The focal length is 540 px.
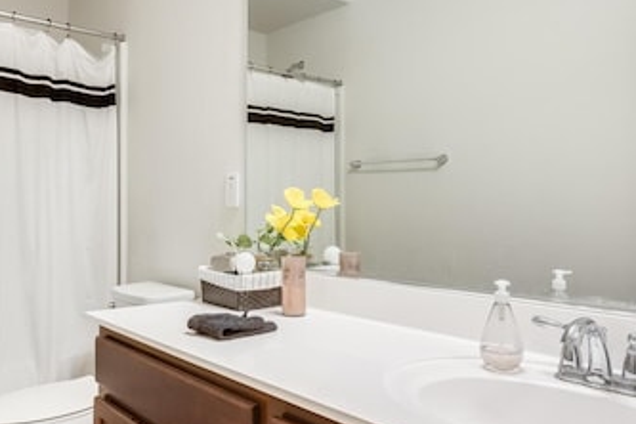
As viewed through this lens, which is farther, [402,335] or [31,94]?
[31,94]

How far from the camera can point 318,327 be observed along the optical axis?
4.51 feet

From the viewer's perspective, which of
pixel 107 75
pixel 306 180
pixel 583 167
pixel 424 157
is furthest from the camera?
pixel 107 75

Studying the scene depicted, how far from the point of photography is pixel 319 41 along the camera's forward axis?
65.2 inches

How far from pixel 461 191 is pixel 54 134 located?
5.95 ft

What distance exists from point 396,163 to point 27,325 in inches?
68.2

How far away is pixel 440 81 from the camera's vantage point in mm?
1383

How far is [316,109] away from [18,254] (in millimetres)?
1444

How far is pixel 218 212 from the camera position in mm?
1975

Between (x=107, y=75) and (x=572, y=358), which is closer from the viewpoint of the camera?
(x=572, y=358)

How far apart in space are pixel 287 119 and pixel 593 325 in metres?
1.11

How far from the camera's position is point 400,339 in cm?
126

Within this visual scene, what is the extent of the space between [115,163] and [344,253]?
55.6 inches

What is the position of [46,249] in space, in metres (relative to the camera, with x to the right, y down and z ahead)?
(-1.19, 0.16, 2.25)

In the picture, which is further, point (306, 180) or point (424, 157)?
point (306, 180)

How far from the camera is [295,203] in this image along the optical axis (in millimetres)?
1558

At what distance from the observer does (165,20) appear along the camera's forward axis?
7.26 feet

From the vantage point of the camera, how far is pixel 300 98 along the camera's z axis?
67.9 inches

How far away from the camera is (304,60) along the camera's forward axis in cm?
170

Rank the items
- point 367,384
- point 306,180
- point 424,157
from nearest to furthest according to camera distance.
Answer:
point 367,384 → point 424,157 → point 306,180

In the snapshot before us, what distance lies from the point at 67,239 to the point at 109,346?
113 cm

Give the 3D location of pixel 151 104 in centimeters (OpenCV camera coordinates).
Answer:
(-74, -48, 232)

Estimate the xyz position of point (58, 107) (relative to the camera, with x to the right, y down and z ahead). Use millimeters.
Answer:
(-1155, -461, 2298)
